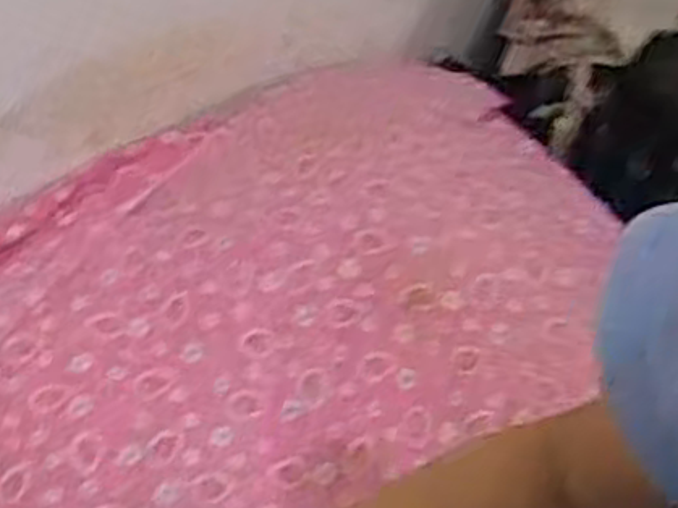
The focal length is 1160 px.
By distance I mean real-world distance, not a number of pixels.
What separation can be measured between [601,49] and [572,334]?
32.7 centimetres

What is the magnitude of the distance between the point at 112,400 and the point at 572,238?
0.44 m

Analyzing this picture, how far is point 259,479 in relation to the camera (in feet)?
2.90

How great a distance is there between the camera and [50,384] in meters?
0.91

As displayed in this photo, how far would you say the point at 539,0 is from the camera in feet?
3.76

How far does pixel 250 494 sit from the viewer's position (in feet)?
2.88

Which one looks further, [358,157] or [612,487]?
[358,157]

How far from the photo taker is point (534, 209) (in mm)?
1063

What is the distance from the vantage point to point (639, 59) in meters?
1.17

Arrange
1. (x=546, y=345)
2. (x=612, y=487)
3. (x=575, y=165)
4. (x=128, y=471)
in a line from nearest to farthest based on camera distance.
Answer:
(x=612, y=487), (x=128, y=471), (x=546, y=345), (x=575, y=165)

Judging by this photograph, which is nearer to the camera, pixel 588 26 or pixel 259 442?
pixel 259 442

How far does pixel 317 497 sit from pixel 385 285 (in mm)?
187

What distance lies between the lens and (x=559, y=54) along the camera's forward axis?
1158 millimetres

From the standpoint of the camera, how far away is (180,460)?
0.89 meters

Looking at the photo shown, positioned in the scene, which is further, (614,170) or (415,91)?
(614,170)

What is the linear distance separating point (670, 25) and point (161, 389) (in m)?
0.63

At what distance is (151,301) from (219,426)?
121 mm

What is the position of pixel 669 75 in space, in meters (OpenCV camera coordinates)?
(0.339, -0.183, 1.201)

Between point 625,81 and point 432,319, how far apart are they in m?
0.39

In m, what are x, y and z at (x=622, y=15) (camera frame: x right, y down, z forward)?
(0.276, -0.233, 1.142)

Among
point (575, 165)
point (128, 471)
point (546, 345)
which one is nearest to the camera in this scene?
point (128, 471)

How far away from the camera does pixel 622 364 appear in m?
0.40

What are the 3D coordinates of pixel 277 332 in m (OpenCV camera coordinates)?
(-0.050, 0.064, 0.939)
